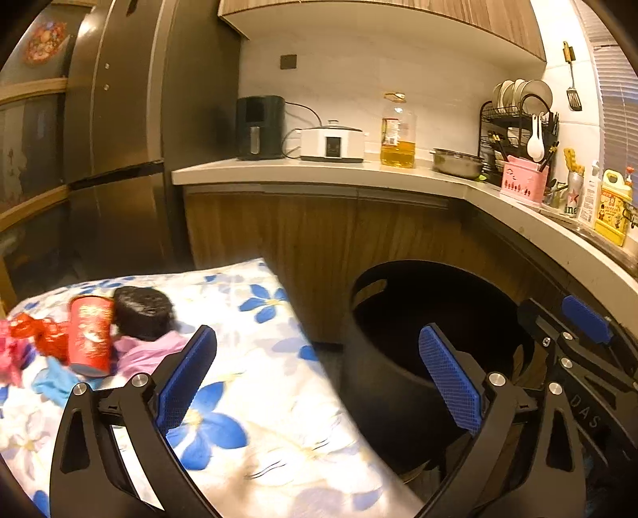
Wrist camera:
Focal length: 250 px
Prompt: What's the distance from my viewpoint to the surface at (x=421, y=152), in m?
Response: 1.087

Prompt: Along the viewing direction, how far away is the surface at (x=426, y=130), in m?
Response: 1.039

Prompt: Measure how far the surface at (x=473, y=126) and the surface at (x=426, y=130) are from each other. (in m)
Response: 0.287

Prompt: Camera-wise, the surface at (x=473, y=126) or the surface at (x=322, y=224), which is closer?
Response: surface at (x=322, y=224)

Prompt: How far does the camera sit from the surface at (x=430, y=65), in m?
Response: 0.869

